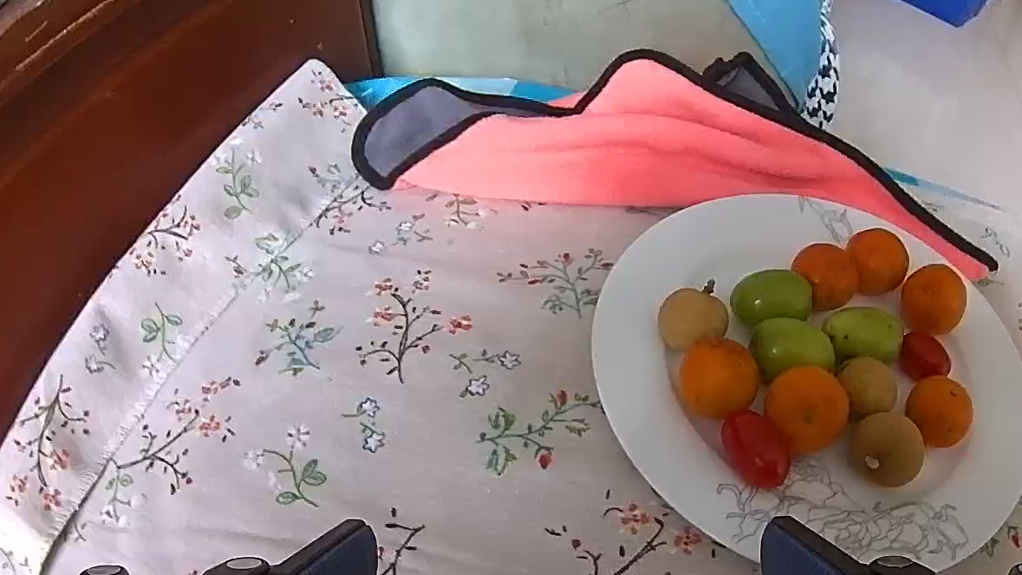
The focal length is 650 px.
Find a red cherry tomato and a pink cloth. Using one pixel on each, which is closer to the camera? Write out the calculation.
Red cherry tomato: pixel (754, 446), depth ~ 22.5 cm
Pink cloth: pixel (654, 140), depth ~ 32.3 cm
Compare the depths: 22.5 < 32.3
Answer: red cherry tomato
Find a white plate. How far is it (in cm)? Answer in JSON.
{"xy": [966, 489], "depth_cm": 22.4}
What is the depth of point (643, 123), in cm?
32.1
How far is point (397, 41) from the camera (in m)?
0.437
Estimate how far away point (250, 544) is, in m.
0.221
